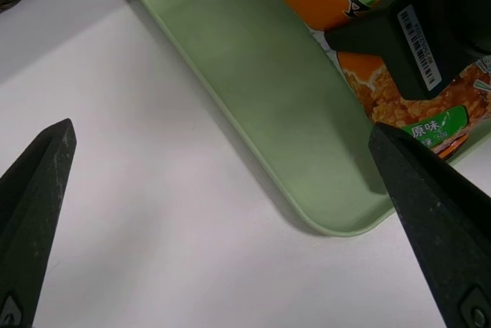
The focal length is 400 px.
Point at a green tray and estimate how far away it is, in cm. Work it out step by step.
Position in the image: (241, 39)
Edge pixels: (217, 103), (309, 35)
Apparent size = sqrt((309 - 217)^2 + (103 - 35)^2) = 114 px
Real size ≈ 8.4 cm
Depth = focal length * real size / apparent size = 400 * 8.4 / 114 = 29.5 cm
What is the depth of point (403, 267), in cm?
25.2
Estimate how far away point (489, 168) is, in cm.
26.6
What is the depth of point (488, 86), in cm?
22.4
